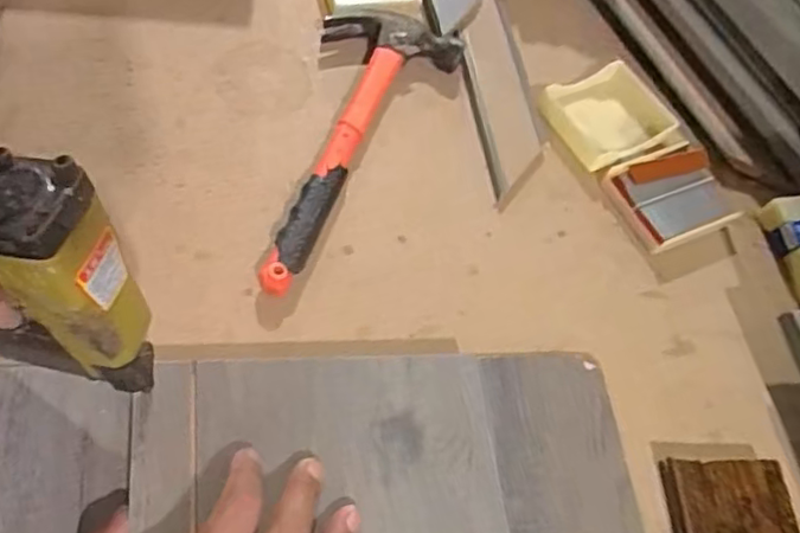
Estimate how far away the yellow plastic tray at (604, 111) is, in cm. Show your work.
Endpoints: (539, 97), (687, 141)
Physical size ≈ 11.4 cm
Size in pixels = √((687 − 539)² + (141 − 97)²) = 154 px
Focal length ≈ 710 px
Depth = focal length × physical size ÷ size in pixels = 710 × 11.4 ÷ 154 = 52.6 cm
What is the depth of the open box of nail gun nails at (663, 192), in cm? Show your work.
Endpoints: (645, 156), (696, 237)
Physical size ≈ 6.7 cm
Size in pixels = √((696 − 645)² + (237 − 156)²) = 96 px
Depth = focal length × physical size ÷ size in pixels = 710 × 6.7 ÷ 96 = 49.6 cm
